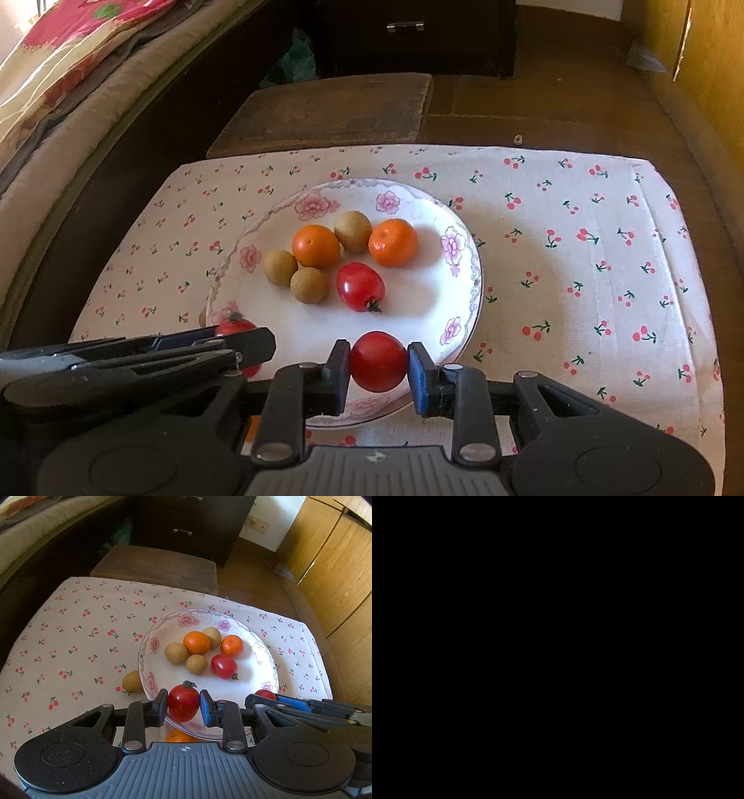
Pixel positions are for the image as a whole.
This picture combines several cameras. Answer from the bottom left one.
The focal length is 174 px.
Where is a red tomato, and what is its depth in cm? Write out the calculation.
Pixel: (224, 666)
Endpoints: (211, 660), (236, 673)
Apparent size = sqrt((236 - 211)**2 + (673 - 660)**2) = 28 px
True size ~ 3.6 cm
Distance from the camera = focal length * true size / apparent size = 174 * 3.6 / 28 = 22.4 cm
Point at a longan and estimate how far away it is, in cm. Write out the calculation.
Pixel: (131, 682)
Endpoints: (128, 672), (133, 692)
Apparent size = sqrt((133 - 128)**2 + (692 - 672)**2) = 21 px
True size ~ 2.3 cm
Distance from the camera = focal length * true size / apparent size = 174 * 2.3 / 21 = 19.1 cm
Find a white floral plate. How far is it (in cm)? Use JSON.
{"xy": [261, 645], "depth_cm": 24.4}
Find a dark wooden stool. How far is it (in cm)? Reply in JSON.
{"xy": [158, 566], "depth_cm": 34.8}
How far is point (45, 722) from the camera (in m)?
0.14
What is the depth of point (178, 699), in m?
0.14
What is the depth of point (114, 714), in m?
0.09
